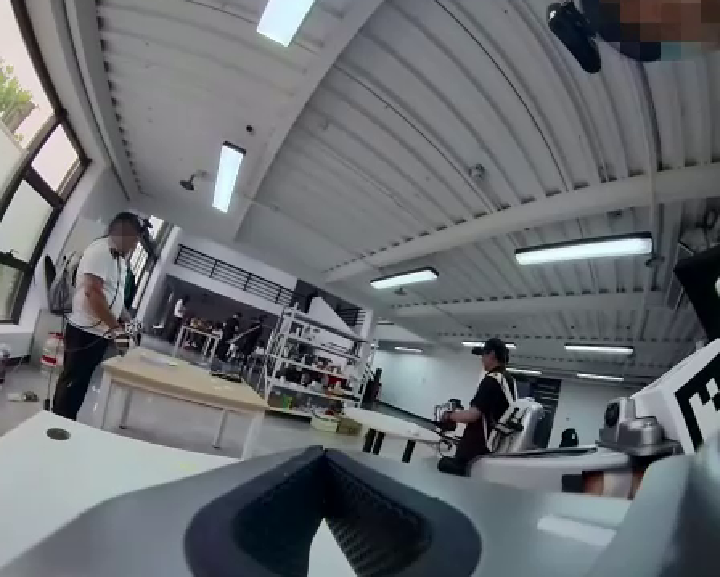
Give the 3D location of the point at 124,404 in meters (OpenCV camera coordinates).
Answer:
(-1.902, 0.889, 1.257)

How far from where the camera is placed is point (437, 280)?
3.887m

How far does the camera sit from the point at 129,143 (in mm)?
1986

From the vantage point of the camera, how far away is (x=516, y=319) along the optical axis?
412.7 centimetres

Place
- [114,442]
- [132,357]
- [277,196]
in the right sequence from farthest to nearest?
[277,196], [132,357], [114,442]

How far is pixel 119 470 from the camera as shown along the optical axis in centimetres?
24.2

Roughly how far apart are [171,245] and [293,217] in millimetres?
3330

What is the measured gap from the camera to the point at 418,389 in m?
4.976

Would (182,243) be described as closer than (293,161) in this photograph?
No

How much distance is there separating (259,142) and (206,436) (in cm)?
292.7

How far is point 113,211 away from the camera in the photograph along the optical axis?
8.150 feet

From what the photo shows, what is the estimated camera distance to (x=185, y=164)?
2393 millimetres

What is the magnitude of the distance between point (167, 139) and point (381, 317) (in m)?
4.337

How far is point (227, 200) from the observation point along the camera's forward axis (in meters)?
2.389

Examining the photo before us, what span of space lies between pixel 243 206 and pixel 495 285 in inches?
143.28

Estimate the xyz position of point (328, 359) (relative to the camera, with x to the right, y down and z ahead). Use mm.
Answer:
(-562, 1302, 4308)

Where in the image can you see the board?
[0,487]

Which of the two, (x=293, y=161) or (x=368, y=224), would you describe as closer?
(x=293, y=161)
